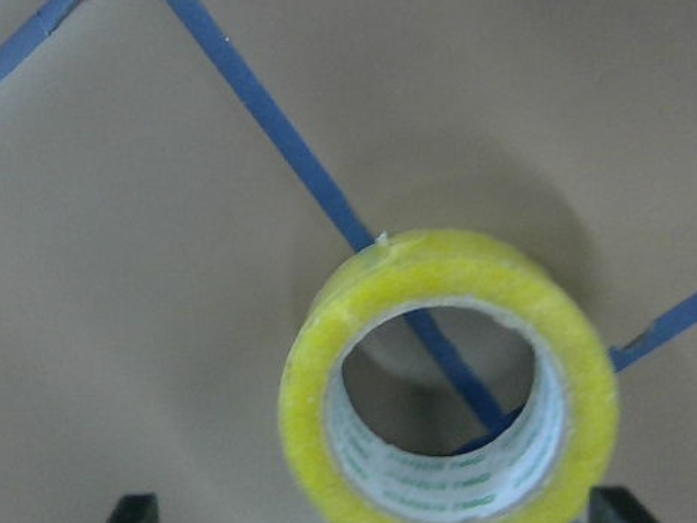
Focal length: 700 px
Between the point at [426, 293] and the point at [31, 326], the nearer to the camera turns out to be the point at [426, 293].
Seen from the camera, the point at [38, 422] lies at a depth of 30 cm.
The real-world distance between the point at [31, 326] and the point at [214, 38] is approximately 14 cm.
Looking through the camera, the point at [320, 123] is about 27 cm away.
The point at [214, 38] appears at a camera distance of 26 cm.
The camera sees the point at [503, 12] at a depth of 25 cm.
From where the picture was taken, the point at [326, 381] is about 24 cm away.
